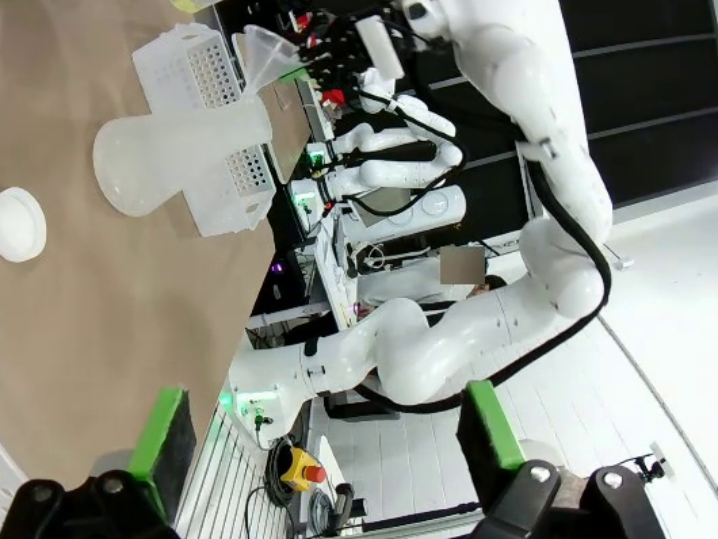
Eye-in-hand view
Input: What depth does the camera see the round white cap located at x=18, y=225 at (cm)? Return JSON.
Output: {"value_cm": 28.6}
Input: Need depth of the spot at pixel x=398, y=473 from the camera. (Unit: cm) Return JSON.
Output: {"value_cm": 290.8}
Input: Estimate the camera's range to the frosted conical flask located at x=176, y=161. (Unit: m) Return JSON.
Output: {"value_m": 0.422}
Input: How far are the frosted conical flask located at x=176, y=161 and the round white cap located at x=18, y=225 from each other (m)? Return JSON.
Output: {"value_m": 0.169}
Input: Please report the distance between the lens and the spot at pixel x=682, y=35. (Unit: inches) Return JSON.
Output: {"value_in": 142.1}
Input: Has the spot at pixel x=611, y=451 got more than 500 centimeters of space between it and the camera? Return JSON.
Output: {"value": false}
